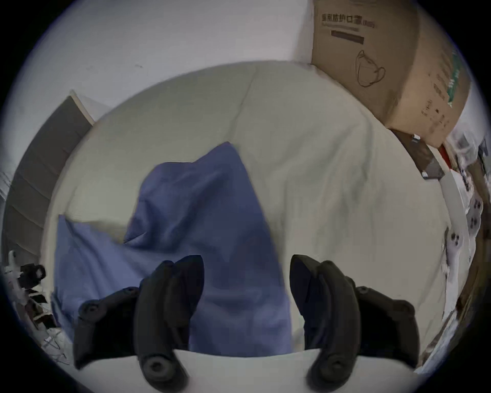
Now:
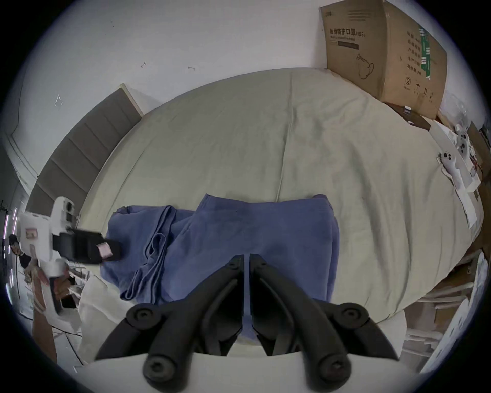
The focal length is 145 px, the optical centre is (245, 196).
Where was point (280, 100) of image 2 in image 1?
[213, 136]
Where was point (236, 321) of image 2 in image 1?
on the gripper
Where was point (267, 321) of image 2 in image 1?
on the gripper
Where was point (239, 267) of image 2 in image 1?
on the gripper
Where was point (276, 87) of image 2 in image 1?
[223, 97]
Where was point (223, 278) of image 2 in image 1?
on the gripper
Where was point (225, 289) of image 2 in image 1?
on the gripper
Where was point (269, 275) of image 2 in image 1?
on the gripper
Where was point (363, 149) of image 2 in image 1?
hidden
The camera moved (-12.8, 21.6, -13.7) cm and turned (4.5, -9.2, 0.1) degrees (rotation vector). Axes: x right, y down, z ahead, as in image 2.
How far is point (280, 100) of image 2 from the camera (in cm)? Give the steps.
Same point in image 1: (213, 136)
Lens distortion: too large to triangulate
Estimated depth ≈ 38.2 cm
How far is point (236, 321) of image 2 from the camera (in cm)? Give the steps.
Same point in image 1: it moves with the camera, so can't triangulate
Estimated depth ≈ 6.9 cm
